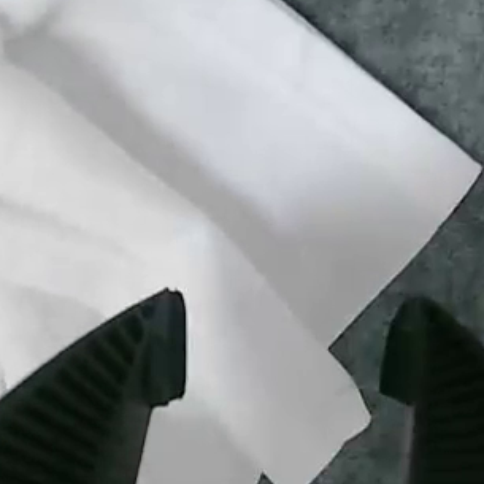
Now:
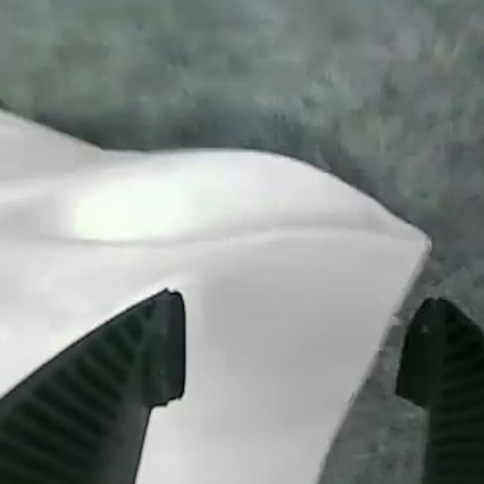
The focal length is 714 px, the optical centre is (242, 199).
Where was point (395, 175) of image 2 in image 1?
out of view
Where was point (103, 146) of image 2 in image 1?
[315, 24]
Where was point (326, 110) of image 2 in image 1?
out of view
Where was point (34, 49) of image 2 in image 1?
out of view
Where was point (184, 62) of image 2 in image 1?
out of view
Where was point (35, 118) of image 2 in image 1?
out of view
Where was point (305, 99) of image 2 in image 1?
out of view
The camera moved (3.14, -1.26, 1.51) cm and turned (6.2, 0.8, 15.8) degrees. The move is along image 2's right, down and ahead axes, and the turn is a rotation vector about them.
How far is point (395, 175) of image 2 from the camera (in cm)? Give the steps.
Same point in image 1: out of view, so can't triangulate
Depth by eye ~ 15.1 cm
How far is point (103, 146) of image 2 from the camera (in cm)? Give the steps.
Same point in image 1: (315, 24)
Lens distortion: small
Without the rotation = (315, 24) rotated by (-6.2, -0.8, -15.8) degrees = (265, 92)
Parallax in x = 265 - 103 = 162 px
Pixels from centre = 265 - 242 = 23 px
Depth = (focal length * move right - pixels from centre * move ahead) / parallax = (714 * 3.14 - 23 * 1.51) / 162 = (2241.96 - 34.73) / 162 = 2207.23 / 162 = 13.6 cm
